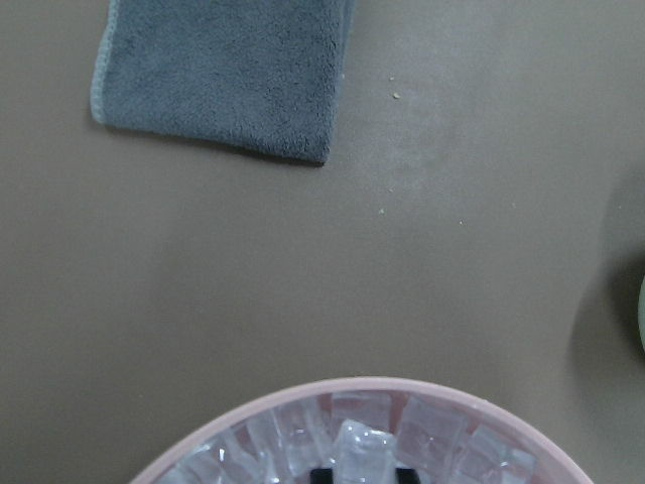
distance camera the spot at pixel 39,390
222 mm, roughly.
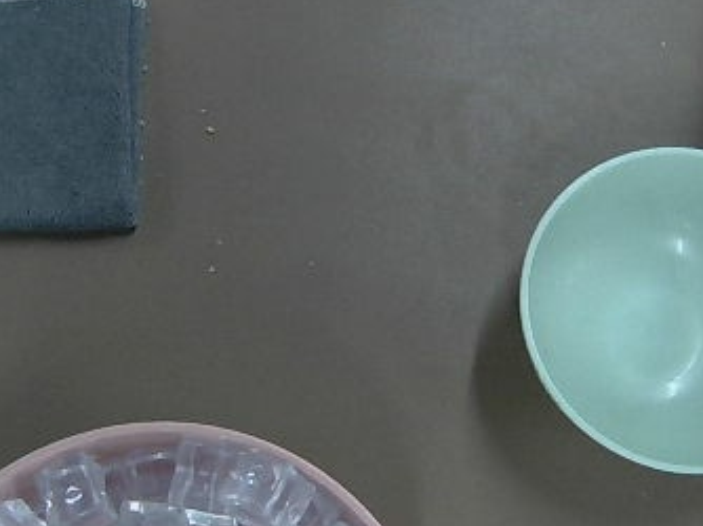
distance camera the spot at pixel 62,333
445 mm, roughly.
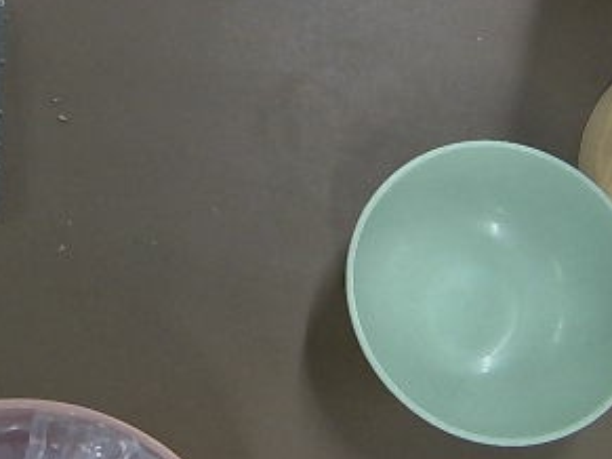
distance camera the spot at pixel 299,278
491 mm, roughly.
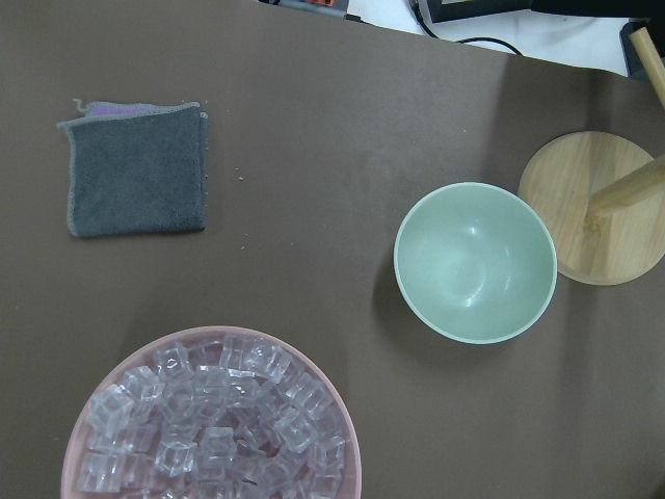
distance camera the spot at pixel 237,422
367 mm, roughly.
